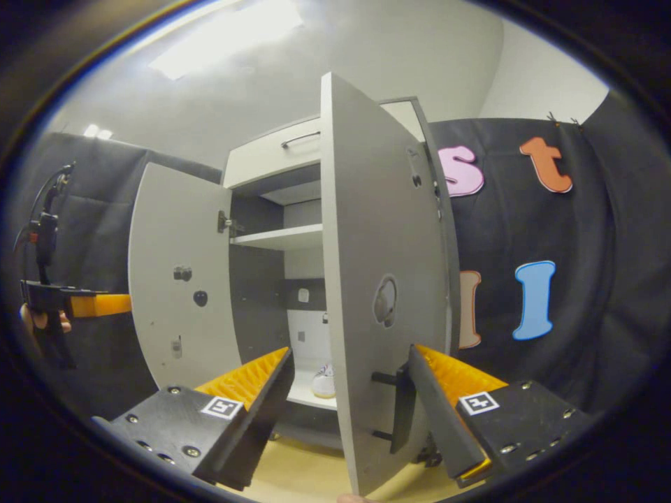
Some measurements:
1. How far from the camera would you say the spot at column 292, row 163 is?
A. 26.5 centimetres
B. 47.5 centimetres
B
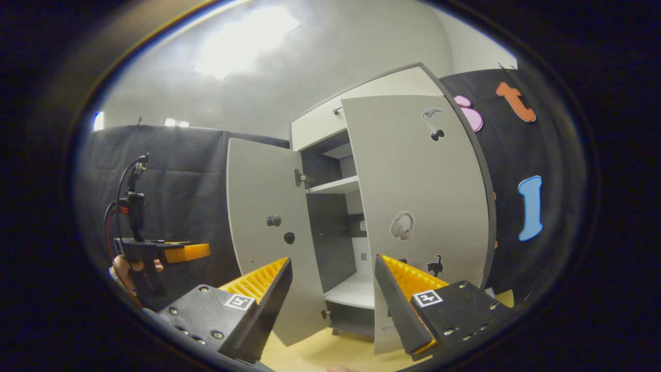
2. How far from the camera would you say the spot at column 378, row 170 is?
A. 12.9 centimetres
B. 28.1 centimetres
B
